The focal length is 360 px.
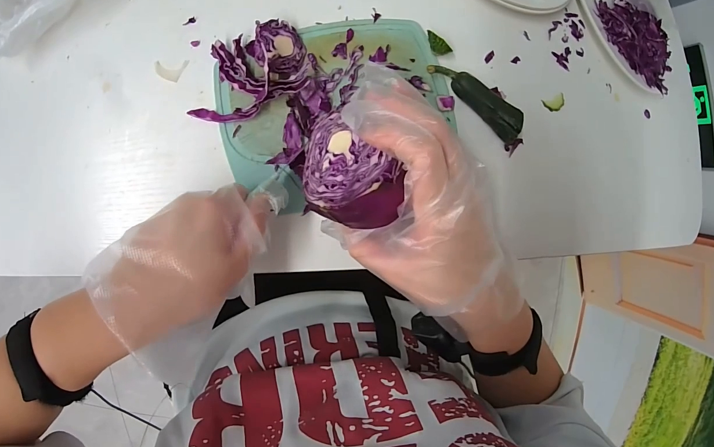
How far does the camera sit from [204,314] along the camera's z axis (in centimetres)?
19.5

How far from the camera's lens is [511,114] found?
0.27 metres

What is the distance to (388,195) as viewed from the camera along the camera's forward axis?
0.663 feet

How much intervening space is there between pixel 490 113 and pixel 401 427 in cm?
24.6

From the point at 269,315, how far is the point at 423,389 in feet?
0.62

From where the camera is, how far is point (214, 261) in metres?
0.20

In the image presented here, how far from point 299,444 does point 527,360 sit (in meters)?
0.18

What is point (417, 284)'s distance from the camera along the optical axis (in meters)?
0.22

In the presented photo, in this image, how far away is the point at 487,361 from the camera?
0.25 m

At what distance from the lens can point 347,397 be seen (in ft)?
0.75

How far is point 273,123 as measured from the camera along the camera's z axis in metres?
0.27

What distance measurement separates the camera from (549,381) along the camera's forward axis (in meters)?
0.28

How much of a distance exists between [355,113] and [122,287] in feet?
0.54

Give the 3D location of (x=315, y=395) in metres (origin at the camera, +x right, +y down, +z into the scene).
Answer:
(-0.029, 0.128, 0.244)

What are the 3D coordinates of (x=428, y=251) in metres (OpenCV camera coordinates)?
(0.042, 0.016, 0.204)

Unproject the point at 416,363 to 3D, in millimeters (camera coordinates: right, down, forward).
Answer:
(61, 136, 328)

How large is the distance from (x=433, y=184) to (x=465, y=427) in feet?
0.49
